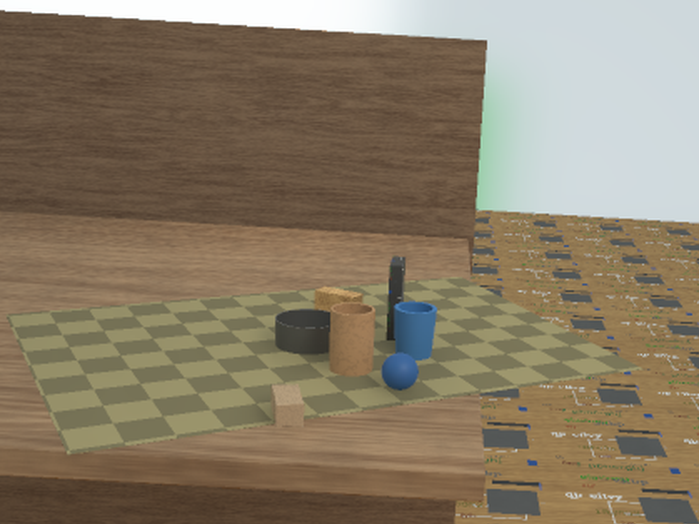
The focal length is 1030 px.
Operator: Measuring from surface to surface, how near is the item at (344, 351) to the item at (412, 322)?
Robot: Approximately 42 mm.
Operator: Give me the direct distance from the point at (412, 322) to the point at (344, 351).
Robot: Approximately 96 mm.
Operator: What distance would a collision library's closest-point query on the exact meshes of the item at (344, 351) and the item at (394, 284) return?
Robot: Approximately 89 mm.
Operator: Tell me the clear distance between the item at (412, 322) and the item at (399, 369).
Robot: Approximately 74 mm.
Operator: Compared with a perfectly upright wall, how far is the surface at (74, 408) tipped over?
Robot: Approximately 90 deg.
